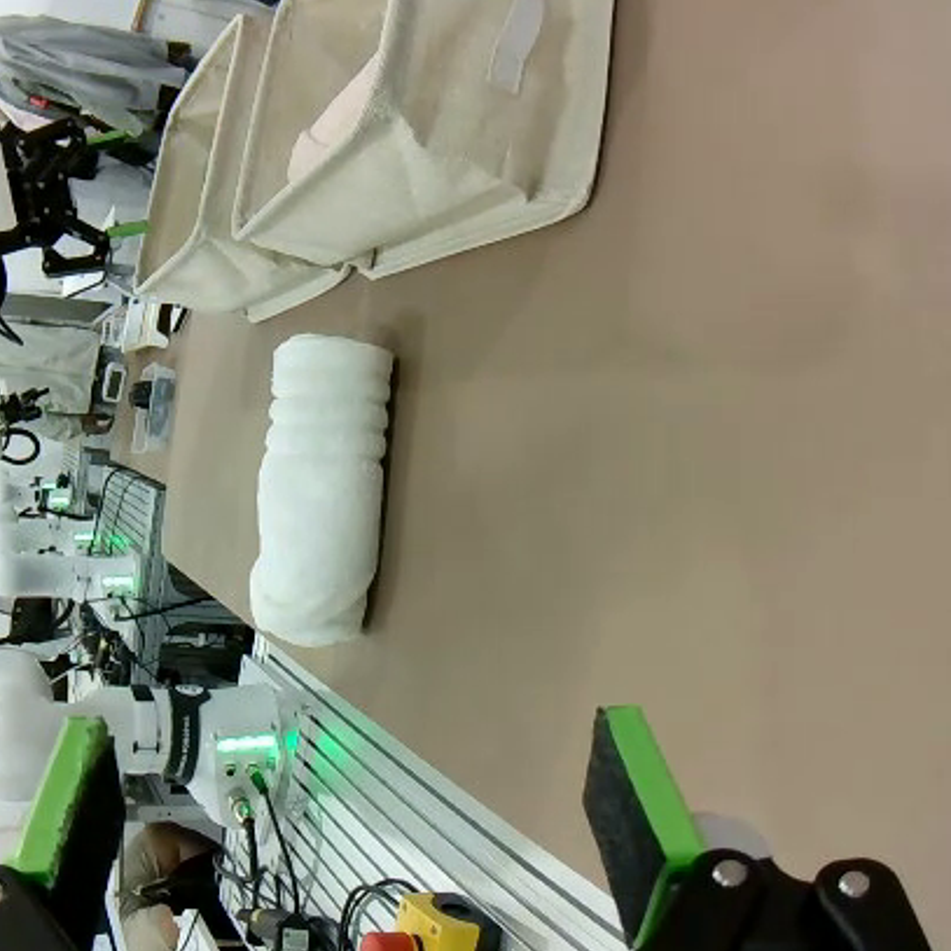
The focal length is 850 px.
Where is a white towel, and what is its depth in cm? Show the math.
Pixel: (321, 484)
Endpoints: (309, 646), (332, 334)
Size in pixels = √((332 - 309)² + (646 - 334)²) = 313 px
Physical size ≈ 21.2 cm
Distance = focal length × physical size / size in pixels = 850 × 21.2 / 313 = 57.6 cm
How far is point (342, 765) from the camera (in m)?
0.925
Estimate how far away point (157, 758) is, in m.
1.025
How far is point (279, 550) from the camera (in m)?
0.560
